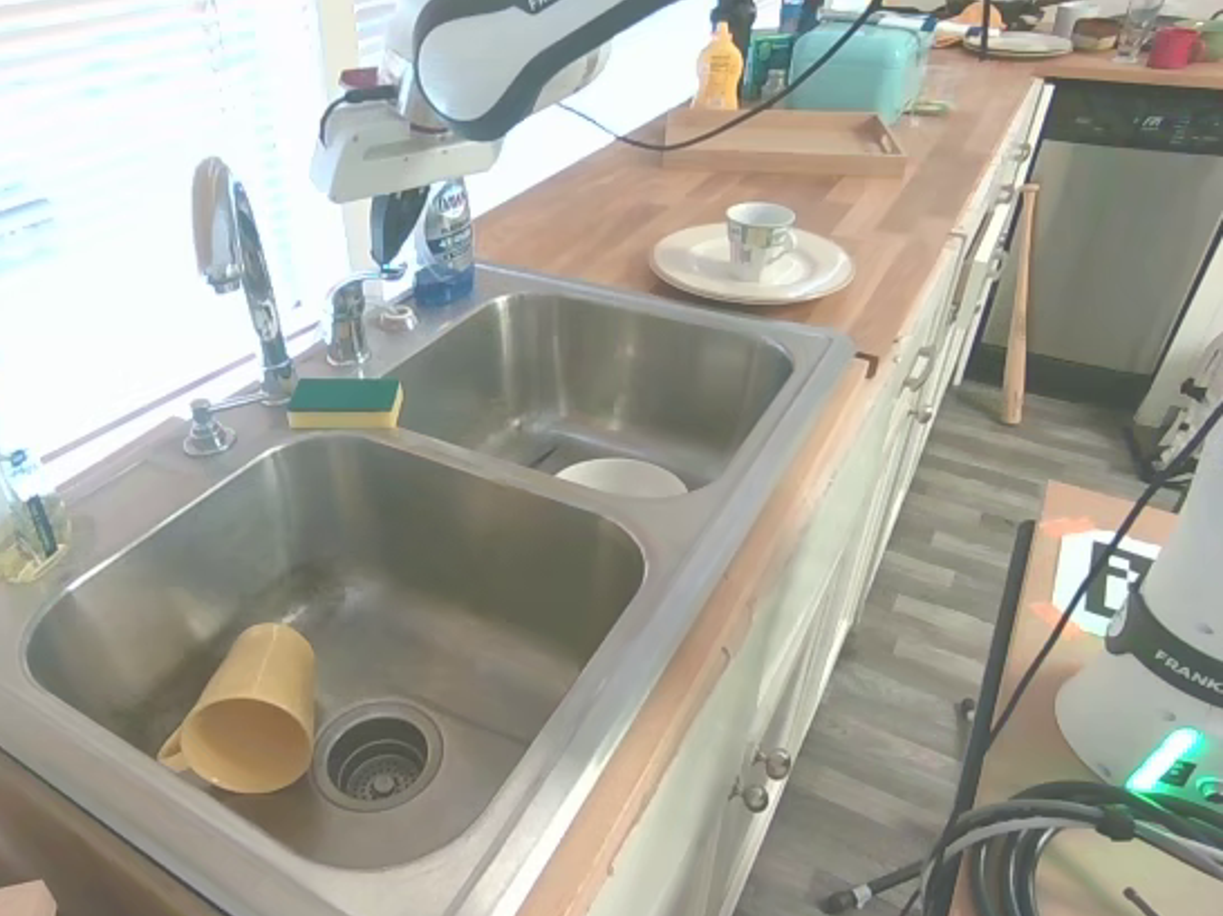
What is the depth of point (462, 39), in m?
0.58
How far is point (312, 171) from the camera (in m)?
0.75
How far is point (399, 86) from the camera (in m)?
0.72
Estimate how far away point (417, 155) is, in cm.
78.8
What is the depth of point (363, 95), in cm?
71.8
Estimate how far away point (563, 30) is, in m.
0.56
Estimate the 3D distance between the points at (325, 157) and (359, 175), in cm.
3.5
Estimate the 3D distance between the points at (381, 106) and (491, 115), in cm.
17.0
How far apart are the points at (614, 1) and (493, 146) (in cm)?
31.2
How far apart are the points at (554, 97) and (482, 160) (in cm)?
21.5
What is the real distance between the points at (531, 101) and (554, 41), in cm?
4.4
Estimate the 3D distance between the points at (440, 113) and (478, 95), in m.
0.04
